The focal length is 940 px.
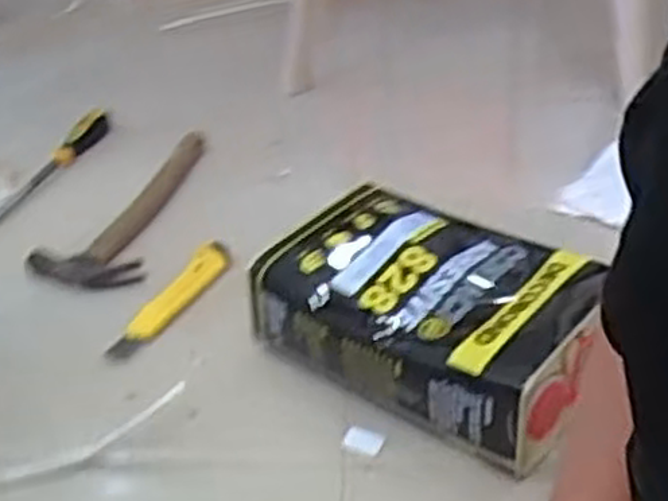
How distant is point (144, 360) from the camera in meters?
0.77

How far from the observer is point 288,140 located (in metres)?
1.09

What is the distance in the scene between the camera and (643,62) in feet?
4.95

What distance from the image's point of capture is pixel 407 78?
147.1 cm

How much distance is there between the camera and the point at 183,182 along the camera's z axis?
99.9 centimetres

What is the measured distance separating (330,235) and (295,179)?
11.37 inches

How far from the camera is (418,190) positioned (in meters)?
1.44

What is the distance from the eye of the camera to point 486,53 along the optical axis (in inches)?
60.21

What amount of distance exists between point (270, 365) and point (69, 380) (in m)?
0.17

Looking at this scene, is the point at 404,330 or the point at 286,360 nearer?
the point at 404,330

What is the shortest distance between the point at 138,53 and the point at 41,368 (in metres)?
0.72

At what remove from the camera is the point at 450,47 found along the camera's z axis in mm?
1520

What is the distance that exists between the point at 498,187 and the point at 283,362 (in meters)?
0.82

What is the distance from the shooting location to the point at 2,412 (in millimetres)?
728

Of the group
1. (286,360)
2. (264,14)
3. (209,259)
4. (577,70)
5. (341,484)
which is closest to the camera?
(341,484)

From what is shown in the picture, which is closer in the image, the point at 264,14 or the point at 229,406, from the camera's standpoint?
the point at 229,406

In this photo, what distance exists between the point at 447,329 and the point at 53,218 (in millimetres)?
523

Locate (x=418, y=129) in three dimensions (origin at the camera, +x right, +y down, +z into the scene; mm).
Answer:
(128, -185, 1460)

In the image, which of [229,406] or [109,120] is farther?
[109,120]

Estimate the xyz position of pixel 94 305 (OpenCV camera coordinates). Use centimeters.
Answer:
(-22.0, 5.0, 85.4)

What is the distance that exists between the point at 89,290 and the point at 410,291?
0.32 metres

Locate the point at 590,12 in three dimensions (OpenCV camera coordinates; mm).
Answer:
(419, -390, 1587)

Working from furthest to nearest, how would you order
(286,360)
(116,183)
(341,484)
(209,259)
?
(116,183), (209,259), (286,360), (341,484)
